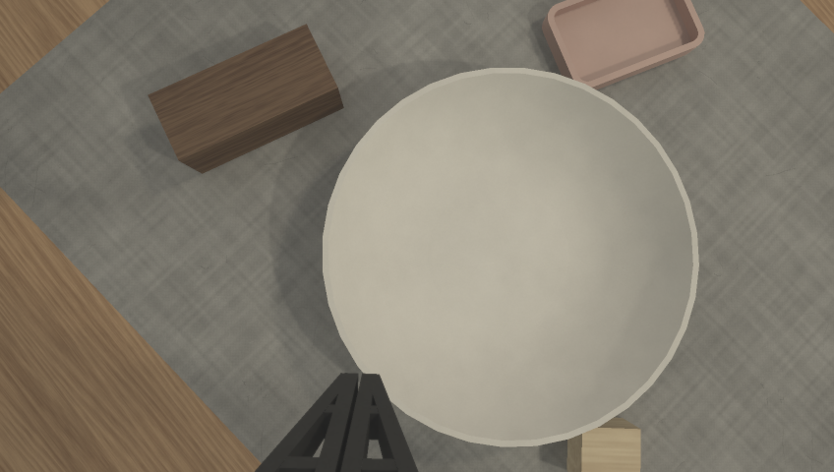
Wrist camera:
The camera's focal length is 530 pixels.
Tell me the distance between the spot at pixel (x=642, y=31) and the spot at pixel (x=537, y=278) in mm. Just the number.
158
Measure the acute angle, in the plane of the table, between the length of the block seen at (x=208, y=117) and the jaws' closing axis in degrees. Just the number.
28
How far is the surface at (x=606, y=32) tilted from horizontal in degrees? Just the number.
0
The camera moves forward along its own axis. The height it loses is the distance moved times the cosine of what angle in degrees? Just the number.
5
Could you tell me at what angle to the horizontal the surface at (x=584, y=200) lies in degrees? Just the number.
29
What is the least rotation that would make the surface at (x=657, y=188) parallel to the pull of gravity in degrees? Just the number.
35
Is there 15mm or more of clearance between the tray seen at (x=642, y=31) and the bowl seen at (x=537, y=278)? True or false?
True
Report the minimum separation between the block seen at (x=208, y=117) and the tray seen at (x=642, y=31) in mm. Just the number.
125
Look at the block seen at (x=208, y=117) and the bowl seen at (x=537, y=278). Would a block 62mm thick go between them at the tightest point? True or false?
False
